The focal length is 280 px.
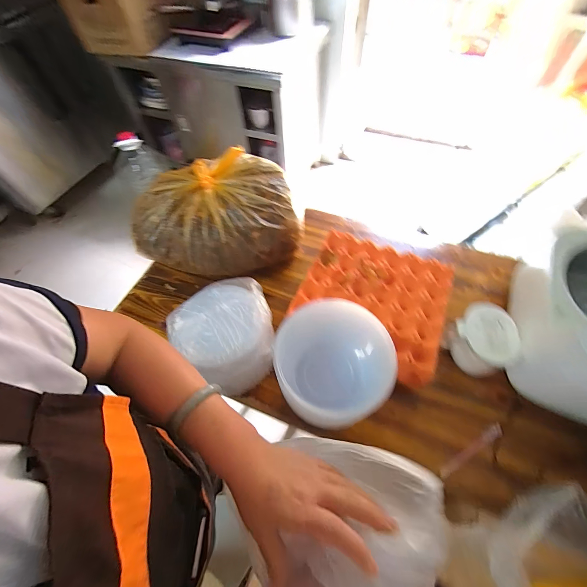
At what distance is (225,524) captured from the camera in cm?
106.2

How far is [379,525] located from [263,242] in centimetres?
52.1

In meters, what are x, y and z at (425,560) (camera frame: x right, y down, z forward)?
(0.115, 0.234, 0.246)

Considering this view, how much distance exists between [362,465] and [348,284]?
359 mm

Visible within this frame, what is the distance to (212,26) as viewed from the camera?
1.243 meters

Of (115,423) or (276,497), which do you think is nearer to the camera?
(115,423)

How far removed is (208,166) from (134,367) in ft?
1.740

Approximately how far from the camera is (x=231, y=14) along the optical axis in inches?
48.87

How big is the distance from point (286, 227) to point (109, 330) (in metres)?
0.433

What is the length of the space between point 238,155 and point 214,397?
0.582m

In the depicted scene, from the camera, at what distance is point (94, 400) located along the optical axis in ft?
0.774

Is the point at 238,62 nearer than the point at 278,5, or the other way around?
the point at 278,5

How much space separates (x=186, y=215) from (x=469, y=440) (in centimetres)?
72.1

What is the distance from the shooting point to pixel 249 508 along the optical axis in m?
0.276

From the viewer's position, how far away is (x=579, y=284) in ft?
2.178

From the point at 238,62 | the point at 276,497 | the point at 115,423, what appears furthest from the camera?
the point at 238,62

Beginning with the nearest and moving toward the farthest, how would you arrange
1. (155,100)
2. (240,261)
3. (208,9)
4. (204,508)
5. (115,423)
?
(115,423), (204,508), (240,261), (208,9), (155,100)

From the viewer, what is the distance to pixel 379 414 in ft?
1.767

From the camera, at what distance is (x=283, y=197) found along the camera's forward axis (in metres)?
0.644

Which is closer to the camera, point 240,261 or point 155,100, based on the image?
point 240,261

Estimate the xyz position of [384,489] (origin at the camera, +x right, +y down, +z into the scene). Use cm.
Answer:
(9.8, 21.0, 30.1)

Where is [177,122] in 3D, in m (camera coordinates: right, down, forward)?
(-0.675, -0.995, 1.631)

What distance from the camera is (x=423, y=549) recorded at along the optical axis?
0.815ft
